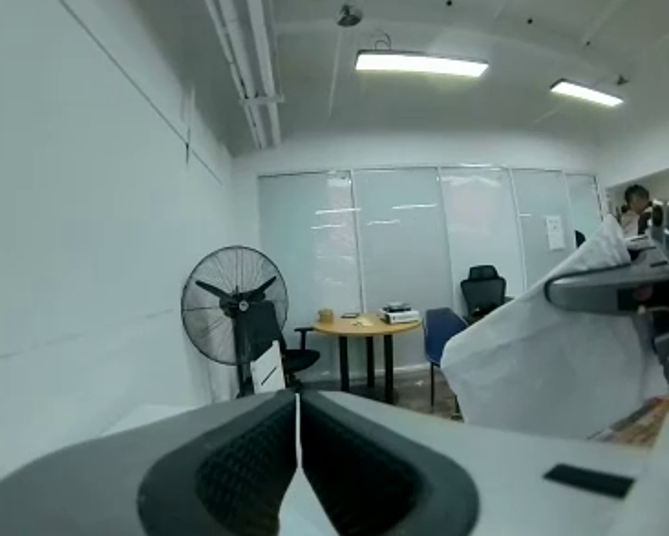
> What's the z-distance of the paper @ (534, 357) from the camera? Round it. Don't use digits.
twenty-one centimetres
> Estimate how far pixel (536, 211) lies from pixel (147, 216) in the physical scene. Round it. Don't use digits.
four hundred thirty-six centimetres
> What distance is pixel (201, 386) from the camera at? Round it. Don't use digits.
one hundred sixty-one centimetres
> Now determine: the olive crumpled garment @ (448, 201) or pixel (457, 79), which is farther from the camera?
not in frame
